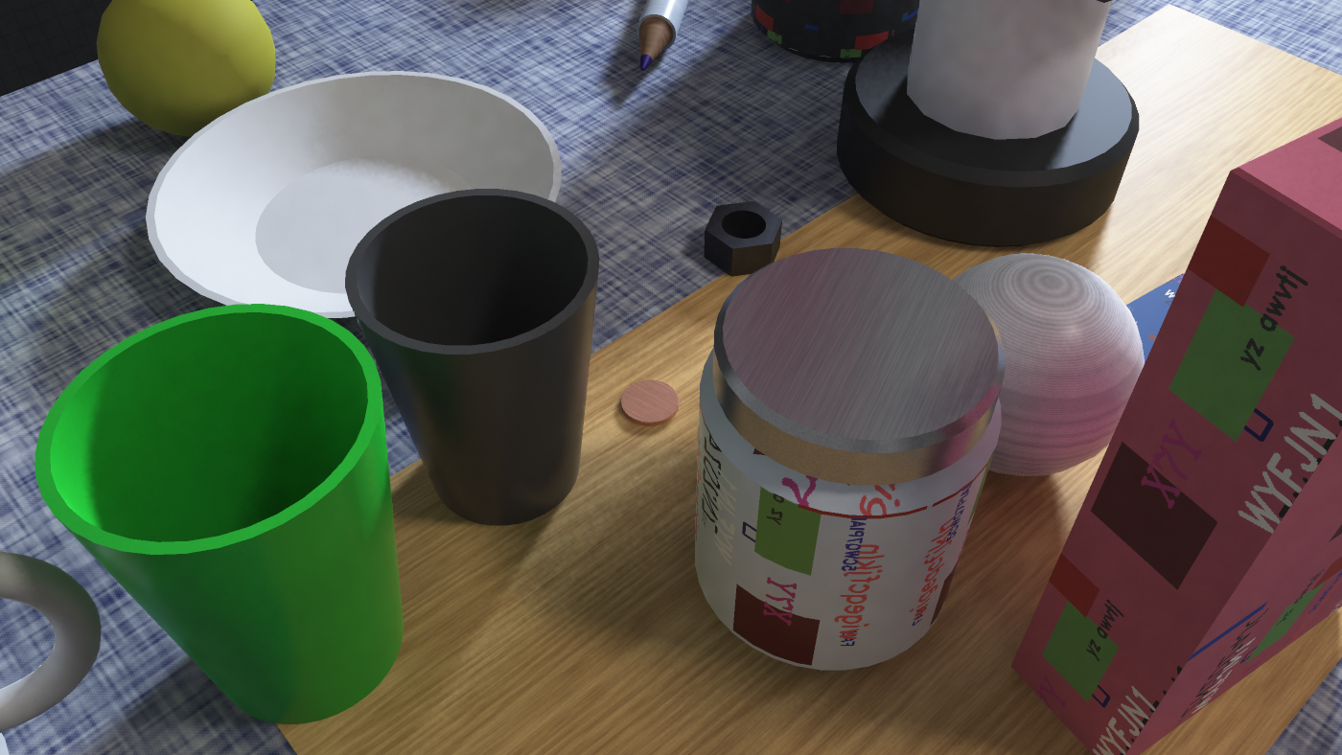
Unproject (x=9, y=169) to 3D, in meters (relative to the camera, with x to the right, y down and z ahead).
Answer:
(-0.272, -0.086, 0.461)

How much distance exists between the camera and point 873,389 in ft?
0.809

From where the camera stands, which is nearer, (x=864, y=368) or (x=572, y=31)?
(x=864, y=368)

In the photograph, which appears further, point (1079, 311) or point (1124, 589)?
point (1079, 311)

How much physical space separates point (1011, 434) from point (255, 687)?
20.9 cm

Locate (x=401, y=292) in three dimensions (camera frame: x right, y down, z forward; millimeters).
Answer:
(-76, -24, 316)

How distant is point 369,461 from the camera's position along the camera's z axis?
0.791 ft

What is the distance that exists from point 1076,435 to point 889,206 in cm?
14.8

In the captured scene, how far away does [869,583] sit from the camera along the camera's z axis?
10.54 inches

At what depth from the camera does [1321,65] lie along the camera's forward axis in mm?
519

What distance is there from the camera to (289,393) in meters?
0.281

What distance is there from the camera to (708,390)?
0.889 feet

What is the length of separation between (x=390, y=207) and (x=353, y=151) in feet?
0.134

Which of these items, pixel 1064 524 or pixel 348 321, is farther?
pixel 348 321

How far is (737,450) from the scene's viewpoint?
25.8 cm

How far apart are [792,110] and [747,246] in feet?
0.374

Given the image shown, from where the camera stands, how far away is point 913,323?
10.29 inches

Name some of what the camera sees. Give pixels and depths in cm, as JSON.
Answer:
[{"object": "cup", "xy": [229, 463], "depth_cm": 29.1}]
